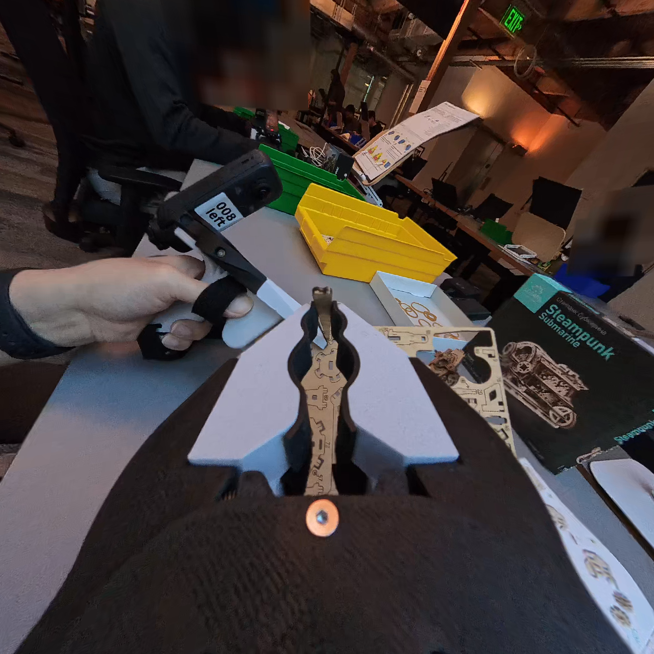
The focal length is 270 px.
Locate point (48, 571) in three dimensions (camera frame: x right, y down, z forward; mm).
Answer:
(-143, 125, 141)

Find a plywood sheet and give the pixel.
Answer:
(470, 371)

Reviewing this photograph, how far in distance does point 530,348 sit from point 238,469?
42.7 cm

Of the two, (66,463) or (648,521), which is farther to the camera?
(648,521)

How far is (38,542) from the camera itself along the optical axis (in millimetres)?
147

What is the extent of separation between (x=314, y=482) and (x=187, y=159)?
1.06 m

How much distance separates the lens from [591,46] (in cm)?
412.0

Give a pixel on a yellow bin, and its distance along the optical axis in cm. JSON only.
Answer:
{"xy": [371, 244], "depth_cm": 48.7}

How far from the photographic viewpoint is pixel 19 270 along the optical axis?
18.2cm

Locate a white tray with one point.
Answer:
(407, 300)

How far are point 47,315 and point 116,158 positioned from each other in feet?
3.22

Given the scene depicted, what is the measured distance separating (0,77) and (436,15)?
17.226 ft

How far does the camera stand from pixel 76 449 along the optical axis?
0.597 ft

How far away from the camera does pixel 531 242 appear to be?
1.93m

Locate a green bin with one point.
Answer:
(304,177)

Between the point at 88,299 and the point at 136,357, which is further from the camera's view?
the point at 136,357

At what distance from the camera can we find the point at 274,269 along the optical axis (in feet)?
1.50

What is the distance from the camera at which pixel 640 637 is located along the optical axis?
0.23 m

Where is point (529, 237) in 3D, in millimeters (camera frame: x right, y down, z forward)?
(1426, -629, 1929)

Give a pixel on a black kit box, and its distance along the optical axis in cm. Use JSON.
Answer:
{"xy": [566, 371], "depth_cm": 33.5}

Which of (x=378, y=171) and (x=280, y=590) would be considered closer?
(x=280, y=590)

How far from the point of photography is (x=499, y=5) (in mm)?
3873
